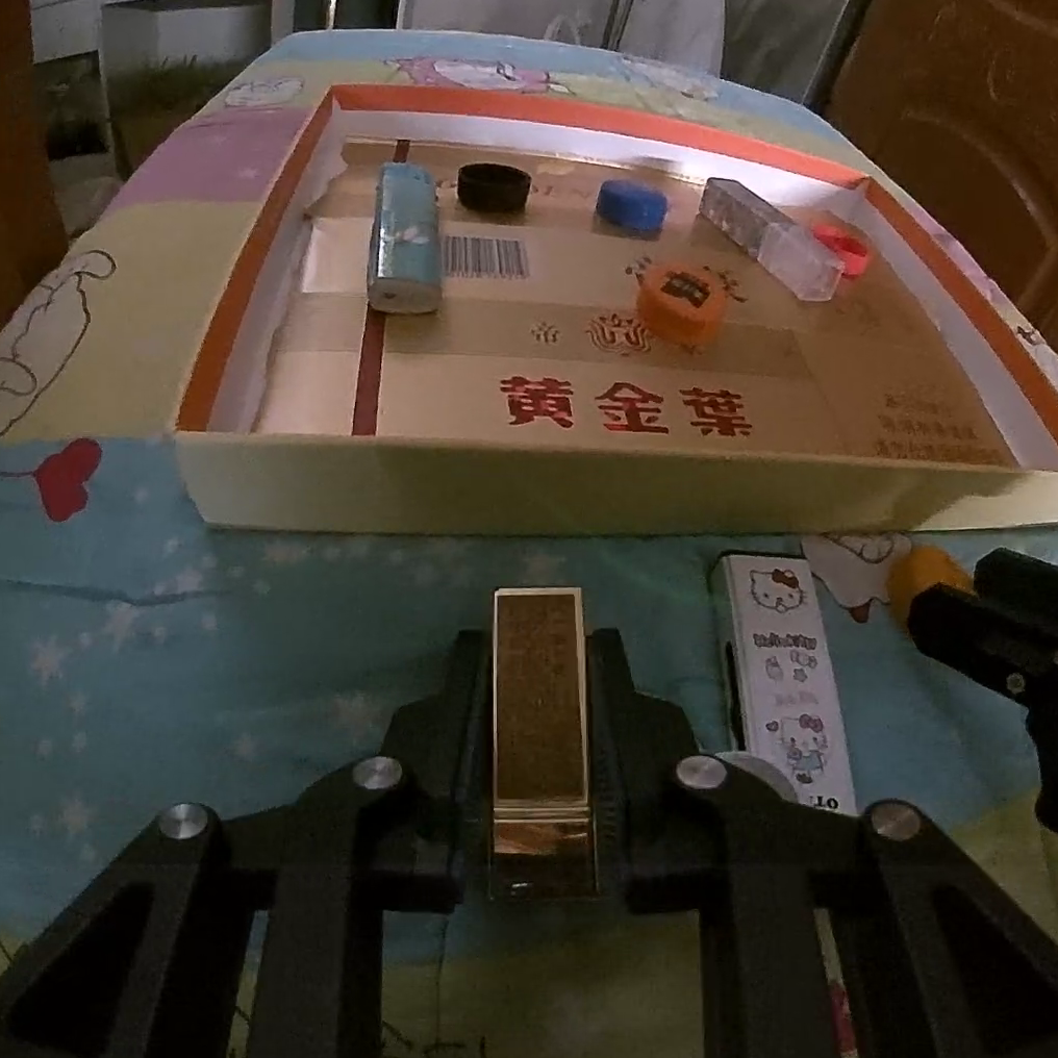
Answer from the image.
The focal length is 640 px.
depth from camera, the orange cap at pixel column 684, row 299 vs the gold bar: farther
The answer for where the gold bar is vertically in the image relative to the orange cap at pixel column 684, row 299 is down.
